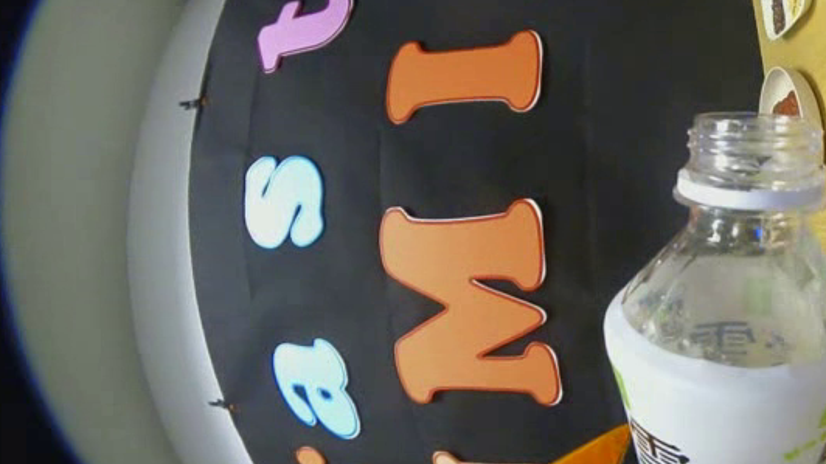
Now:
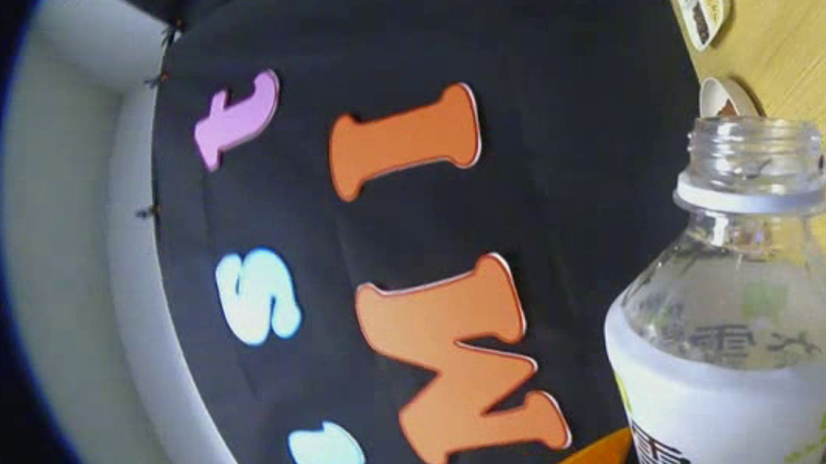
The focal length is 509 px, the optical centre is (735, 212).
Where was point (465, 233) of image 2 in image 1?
[505, 174]
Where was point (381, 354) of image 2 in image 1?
[393, 279]
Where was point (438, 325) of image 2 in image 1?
[458, 259]
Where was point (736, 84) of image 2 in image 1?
[803, 77]
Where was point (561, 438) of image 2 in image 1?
[551, 394]
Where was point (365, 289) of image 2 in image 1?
[394, 212]
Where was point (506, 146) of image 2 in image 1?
[564, 98]
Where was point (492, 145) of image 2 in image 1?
[550, 94]
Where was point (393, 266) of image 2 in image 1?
[427, 194]
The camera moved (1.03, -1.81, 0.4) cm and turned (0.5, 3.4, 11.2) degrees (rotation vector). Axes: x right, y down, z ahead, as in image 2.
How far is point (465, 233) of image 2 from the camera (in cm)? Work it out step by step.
In image 1: (505, 174)
Lens distortion: too large to triangulate
Depth ≈ 74.2 cm
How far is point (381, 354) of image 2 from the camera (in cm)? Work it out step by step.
In image 1: (393, 279)
Lens distortion: too large to triangulate
Depth ≈ 68.2 cm
